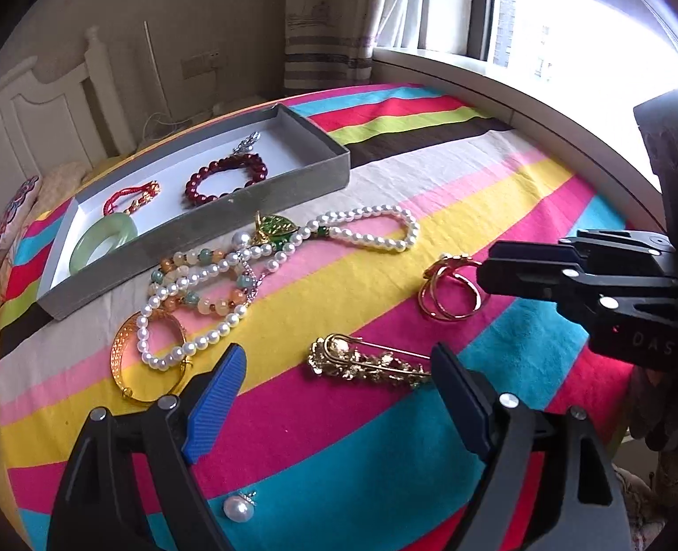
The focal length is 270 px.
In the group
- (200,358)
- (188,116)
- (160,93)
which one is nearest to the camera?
(200,358)

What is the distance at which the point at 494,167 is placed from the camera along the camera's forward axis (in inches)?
9.66

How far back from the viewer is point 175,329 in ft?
0.460

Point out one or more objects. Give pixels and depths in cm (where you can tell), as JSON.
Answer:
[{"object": "gold brooch", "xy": [366, 363], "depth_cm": 12.6}, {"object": "red cord bracelet", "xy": [132, 197]}, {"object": "dark red bead bracelet", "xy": [227, 179]}, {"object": "window sill", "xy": [516, 100]}, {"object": "loose pearl earring", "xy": [238, 508]}, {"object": "green jade bangle", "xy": [103, 239]}]

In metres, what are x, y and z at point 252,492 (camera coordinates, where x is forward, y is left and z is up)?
(0.090, 0.039, -0.098)

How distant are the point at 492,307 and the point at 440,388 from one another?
7.5 cm

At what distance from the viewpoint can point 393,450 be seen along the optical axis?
104 mm

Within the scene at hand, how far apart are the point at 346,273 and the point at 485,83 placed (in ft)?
1.499

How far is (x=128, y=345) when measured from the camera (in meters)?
0.132

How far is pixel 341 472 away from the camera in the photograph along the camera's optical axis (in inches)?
3.86

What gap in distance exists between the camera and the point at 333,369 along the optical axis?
0.410ft

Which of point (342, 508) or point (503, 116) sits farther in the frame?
point (503, 116)

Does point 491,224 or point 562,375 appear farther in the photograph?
point 491,224

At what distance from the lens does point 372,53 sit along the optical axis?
520mm

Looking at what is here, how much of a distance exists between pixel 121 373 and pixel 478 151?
39.2 centimetres

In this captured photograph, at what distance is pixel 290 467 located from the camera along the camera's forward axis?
10.0 centimetres

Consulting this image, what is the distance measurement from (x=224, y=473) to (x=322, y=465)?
0.048 m

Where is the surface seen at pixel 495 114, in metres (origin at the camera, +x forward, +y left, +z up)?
(0.360, -0.275, 0.283)
